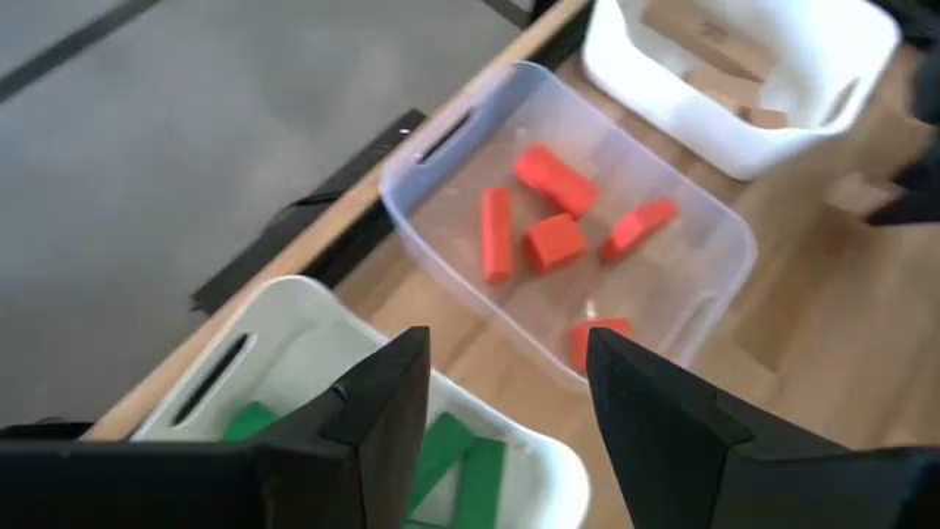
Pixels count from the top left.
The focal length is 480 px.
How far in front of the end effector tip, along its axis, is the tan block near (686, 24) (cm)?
about 37.8 cm
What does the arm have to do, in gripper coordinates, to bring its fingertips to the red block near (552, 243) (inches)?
1.7 in to the right, 1.5 in down, 8.3 in forward
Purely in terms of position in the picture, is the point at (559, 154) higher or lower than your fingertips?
higher
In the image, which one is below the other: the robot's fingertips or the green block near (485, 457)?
the green block near (485, 457)
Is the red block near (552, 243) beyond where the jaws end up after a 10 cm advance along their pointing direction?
yep
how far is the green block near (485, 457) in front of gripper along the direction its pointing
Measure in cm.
about 13.4 cm
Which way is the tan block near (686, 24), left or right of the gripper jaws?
right
